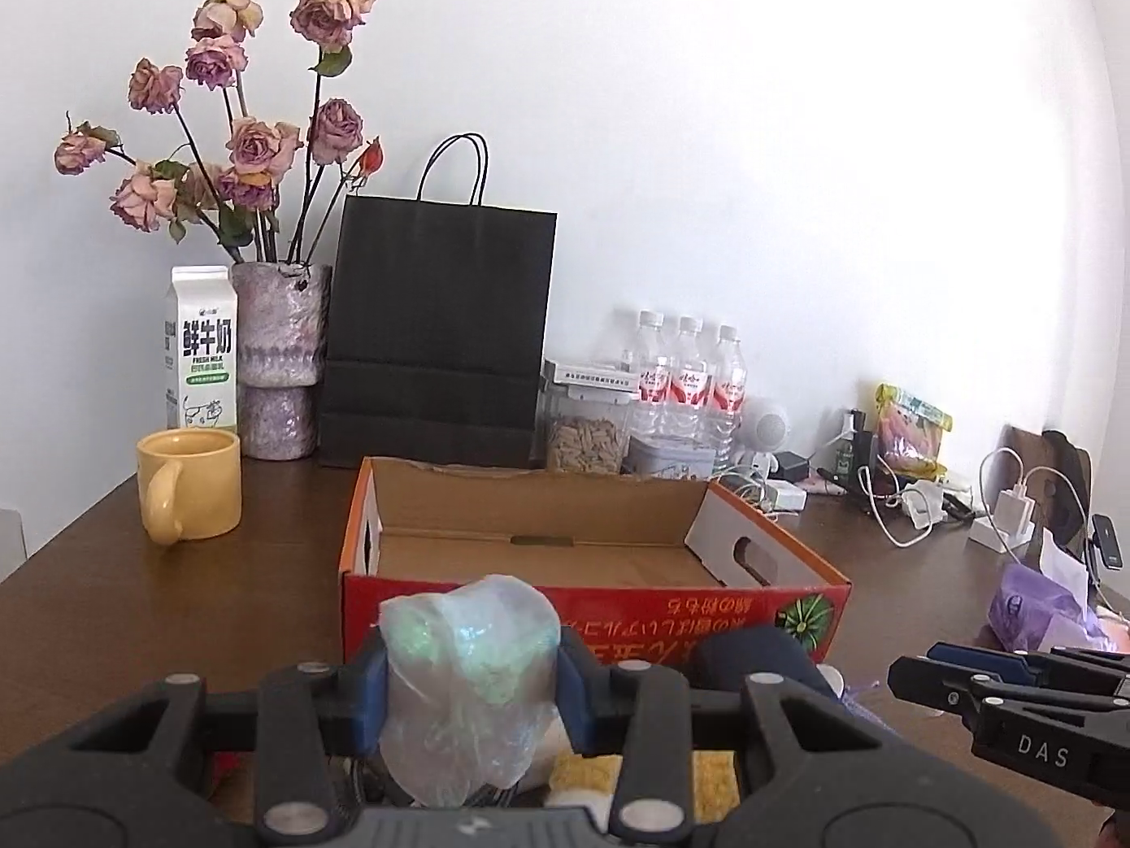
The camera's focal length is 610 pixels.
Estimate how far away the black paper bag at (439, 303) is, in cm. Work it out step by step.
Actual size ≈ 25.0 cm
Edges: (332, 292), (544, 314)
Apparent size = √((544 - 332)² + (314 - 292)²) = 213 px
Depth = focal length · actual size / apparent size = 610 · 25.0 / 213 = 71.6 cm
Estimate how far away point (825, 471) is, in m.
0.888
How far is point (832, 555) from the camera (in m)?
0.597
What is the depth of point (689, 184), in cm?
75.3
